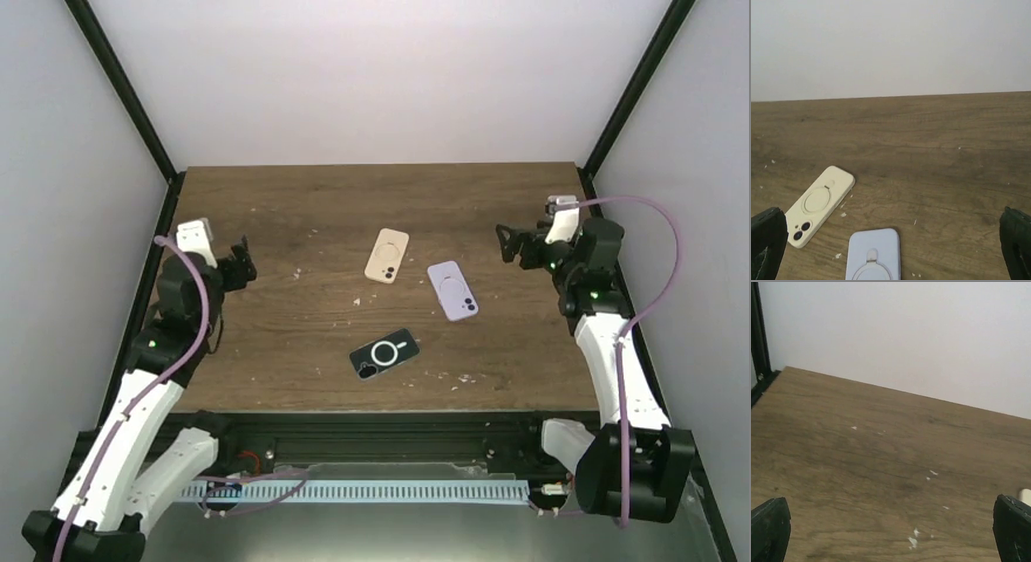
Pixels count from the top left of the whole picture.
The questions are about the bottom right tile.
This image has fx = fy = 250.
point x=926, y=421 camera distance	58 centimetres
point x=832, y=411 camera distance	55 centimetres
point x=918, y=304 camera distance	50 centimetres
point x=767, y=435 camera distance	47 centimetres
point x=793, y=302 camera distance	52 centimetres
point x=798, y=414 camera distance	52 centimetres
